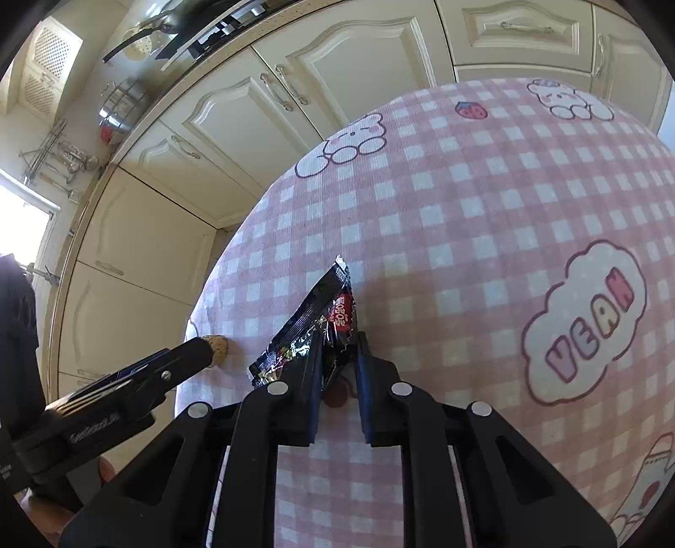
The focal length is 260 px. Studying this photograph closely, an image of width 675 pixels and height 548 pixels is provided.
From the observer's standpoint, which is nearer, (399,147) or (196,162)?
(399,147)

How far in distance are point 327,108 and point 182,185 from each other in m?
0.719

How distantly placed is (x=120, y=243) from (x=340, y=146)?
105.7cm

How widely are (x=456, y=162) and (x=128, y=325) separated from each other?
3.807ft

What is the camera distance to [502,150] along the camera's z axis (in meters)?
0.125

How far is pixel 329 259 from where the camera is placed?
15.4 centimetres

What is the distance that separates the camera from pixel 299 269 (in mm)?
161

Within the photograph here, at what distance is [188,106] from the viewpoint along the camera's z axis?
540mm

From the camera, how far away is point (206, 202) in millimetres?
1053

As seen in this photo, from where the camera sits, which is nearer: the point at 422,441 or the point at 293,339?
the point at 422,441

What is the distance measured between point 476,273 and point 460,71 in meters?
0.590

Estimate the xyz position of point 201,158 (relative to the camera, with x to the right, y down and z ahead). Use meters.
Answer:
(-0.480, -0.411, 0.770)

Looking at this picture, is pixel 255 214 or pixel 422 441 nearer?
pixel 422 441

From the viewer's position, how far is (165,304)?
0.976 meters

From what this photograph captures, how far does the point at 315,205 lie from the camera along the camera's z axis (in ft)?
0.569

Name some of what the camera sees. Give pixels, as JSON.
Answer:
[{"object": "black snack wrapper", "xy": [314, 327]}]

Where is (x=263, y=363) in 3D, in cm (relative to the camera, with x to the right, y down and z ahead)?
(-4.3, 5.2, 14.2)

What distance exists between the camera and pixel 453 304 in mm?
116
